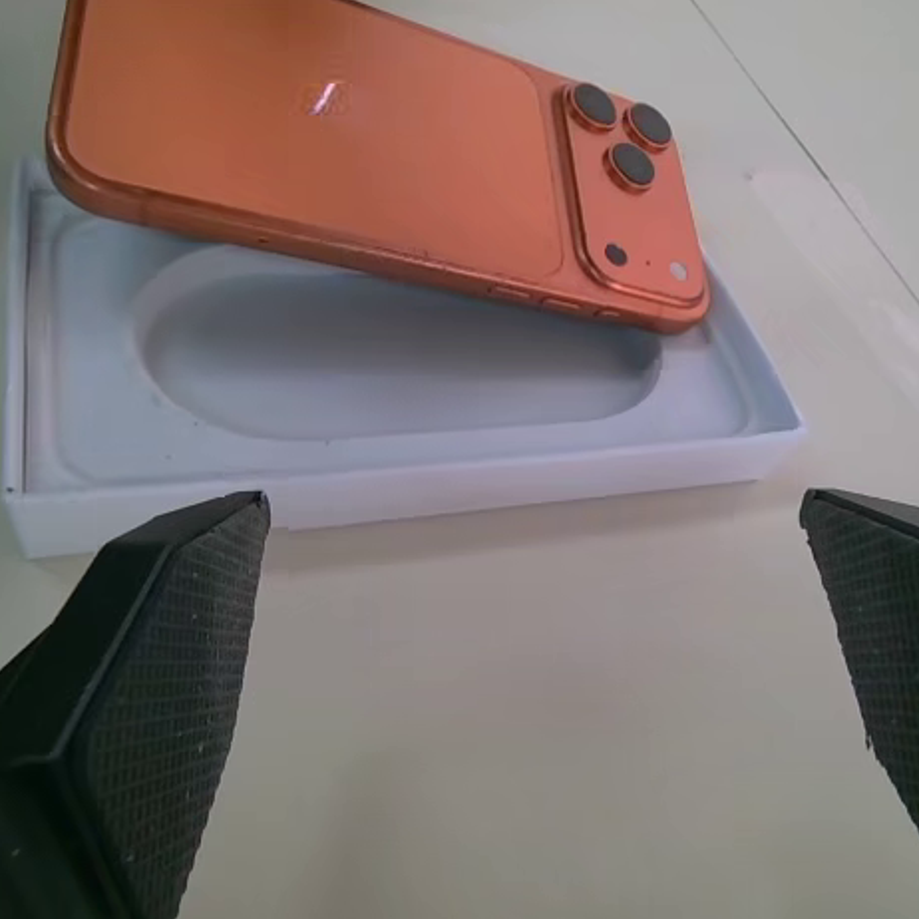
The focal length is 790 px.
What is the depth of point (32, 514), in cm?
13.9
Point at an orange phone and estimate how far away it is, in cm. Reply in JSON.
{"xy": [301, 122], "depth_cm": 17.3}
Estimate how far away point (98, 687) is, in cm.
5.9
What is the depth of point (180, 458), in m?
0.16
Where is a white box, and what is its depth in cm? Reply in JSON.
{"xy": [182, 370], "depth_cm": 17.6}
